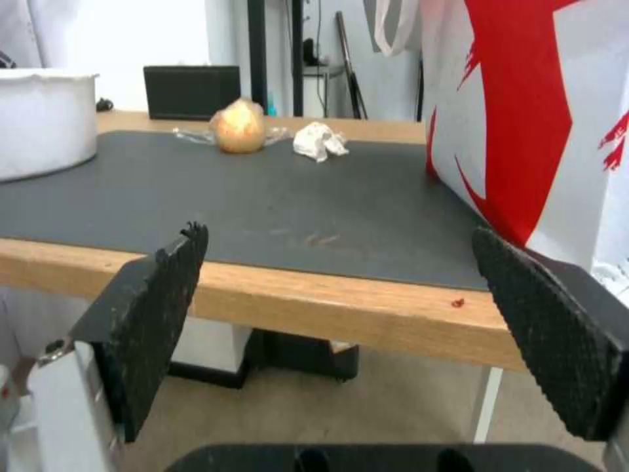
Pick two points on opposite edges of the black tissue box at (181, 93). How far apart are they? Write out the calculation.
Actual size ≈ 22.7 cm
Edge pixels: (146, 93), (240, 93)
Size in the image = 240 − 146 = 94 px
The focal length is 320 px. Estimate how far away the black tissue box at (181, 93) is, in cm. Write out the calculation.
Distance from the camera = focal length × actual size ÷ size in the image = 320 × 22.7 ÷ 94 = 77.3 cm
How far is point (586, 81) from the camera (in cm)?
16.4
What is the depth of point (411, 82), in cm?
283.6
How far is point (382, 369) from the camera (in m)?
1.322
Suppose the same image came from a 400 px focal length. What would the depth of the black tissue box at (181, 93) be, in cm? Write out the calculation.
Distance from the camera = focal length × actual size ÷ size in the image = 400 × 22.7 ÷ 94 = 96.6 cm
